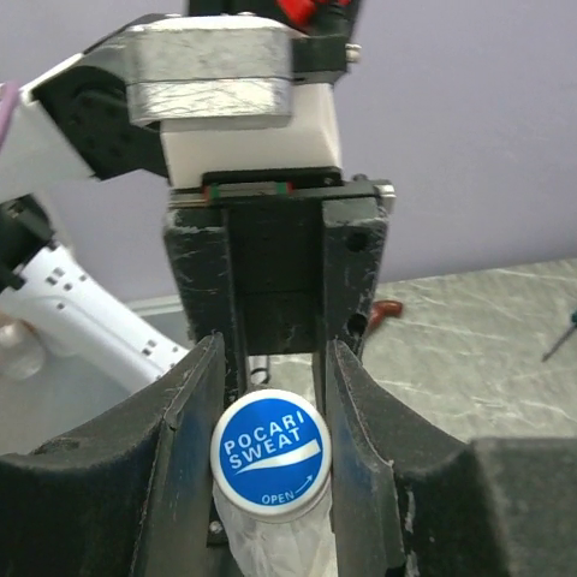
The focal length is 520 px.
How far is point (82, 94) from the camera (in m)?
0.247
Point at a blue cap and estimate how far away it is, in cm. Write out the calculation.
Position in the image: (269, 439)
Edges: (271, 390), (271, 521)
Size in the image = 521 - 390 = 131 px
True size: about 3.0 cm
Depth = focal length * true size / size in the image = 520 * 3.0 / 131 = 11.9 cm
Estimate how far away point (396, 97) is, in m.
0.619
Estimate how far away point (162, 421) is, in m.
0.086
